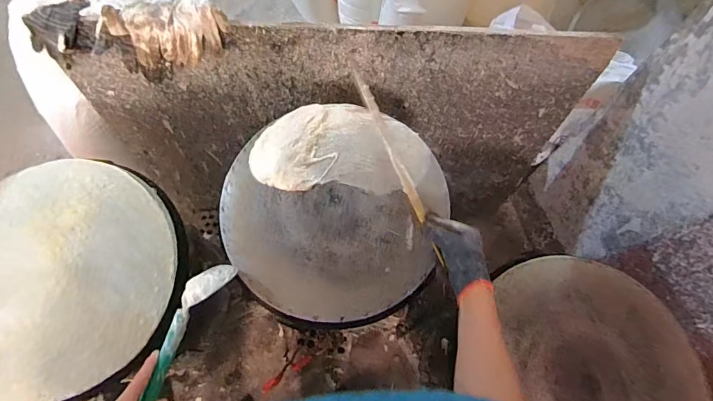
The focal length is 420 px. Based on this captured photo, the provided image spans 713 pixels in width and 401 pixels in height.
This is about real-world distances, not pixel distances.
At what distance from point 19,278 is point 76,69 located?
1.584ft

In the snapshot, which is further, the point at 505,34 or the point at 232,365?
the point at 232,365

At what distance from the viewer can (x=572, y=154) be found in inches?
47.54

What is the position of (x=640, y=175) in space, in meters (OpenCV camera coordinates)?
(0.672, -0.058, 0.989)

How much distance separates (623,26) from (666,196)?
1.01 m

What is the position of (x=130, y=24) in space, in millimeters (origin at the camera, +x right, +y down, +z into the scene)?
(-426, -331, 786)

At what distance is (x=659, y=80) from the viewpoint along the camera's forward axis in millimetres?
852

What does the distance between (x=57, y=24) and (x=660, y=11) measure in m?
1.82

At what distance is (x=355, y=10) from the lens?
5.656 ft

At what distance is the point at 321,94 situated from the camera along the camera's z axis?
976 mm

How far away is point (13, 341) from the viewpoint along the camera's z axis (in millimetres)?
629

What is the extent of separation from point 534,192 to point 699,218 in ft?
1.98

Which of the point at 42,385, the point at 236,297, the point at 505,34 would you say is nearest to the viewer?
the point at 42,385

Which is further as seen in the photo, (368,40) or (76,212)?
(368,40)

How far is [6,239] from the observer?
0.68 m

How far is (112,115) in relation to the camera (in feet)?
3.50

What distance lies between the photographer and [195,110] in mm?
1042

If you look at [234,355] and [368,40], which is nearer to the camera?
[368,40]

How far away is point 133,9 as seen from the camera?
788mm

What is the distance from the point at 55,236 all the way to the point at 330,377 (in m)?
0.98

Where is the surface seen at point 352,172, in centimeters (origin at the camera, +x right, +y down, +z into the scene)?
(-0.6, -5.0, 73.1)

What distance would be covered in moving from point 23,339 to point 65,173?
273 mm

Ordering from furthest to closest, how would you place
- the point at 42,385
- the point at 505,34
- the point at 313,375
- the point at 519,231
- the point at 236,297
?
1. the point at 519,231
2. the point at 313,375
3. the point at 236,297
4. the point at 505,34
5. the point at 42,385
